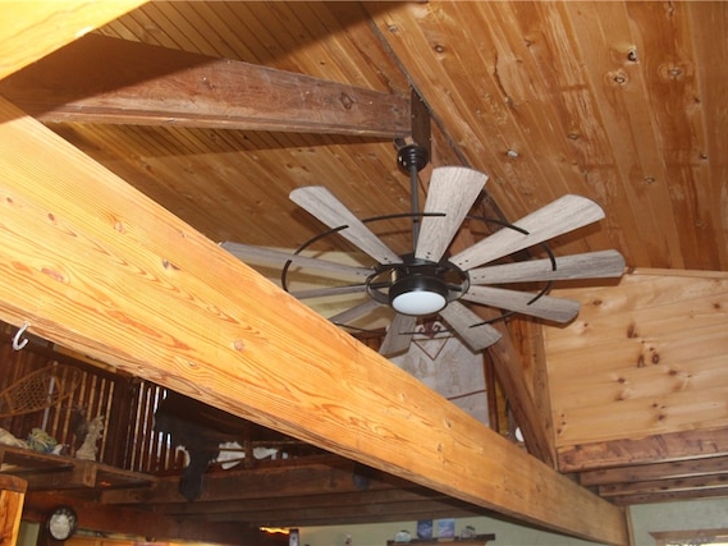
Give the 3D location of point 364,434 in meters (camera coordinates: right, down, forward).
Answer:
(0.00, 0.53, 2.29)

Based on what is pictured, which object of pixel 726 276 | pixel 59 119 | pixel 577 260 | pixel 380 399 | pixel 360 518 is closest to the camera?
pixel 59 119

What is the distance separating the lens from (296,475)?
5327 millimetres

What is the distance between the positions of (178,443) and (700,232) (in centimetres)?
386

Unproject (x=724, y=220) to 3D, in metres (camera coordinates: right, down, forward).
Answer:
(1.84, -0.27, 3.56)

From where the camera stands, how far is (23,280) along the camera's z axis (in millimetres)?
1277

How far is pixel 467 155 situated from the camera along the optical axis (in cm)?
343

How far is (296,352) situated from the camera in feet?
6.59

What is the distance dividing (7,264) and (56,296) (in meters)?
0.11

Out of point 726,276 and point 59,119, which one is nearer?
point 59,119

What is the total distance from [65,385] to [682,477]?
522cm

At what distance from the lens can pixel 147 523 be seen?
21.1 feet

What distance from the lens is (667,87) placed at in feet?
8.71

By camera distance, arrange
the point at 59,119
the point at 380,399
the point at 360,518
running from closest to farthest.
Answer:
the point at 59,119 < the point at 380,399 < the point at 360,518

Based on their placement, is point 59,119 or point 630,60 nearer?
point 59,119

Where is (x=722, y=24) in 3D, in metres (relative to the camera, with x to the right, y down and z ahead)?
(1.17, -0.81, 2.29)

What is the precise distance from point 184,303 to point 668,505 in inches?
244

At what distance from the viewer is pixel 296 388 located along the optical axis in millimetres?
1975

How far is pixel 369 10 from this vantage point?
2.66 meters

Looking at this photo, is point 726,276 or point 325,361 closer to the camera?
point 325,361

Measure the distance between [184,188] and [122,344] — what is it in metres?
3.16

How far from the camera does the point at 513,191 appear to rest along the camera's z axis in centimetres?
370

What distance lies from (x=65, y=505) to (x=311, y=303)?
2855 millimetres
